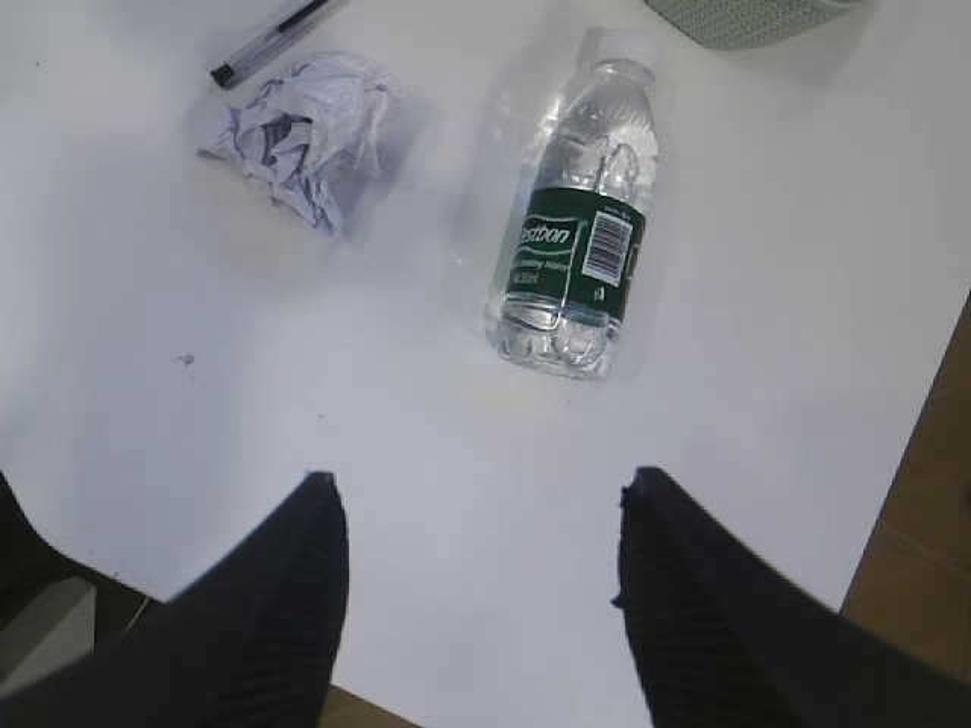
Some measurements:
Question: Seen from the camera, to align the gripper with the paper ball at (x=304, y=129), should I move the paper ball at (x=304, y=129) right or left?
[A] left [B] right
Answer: [B]

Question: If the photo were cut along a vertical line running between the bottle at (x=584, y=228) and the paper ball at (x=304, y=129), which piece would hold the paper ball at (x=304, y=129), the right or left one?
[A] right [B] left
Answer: [B]

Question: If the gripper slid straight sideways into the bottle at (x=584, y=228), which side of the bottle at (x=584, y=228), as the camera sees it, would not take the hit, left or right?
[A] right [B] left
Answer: [A]

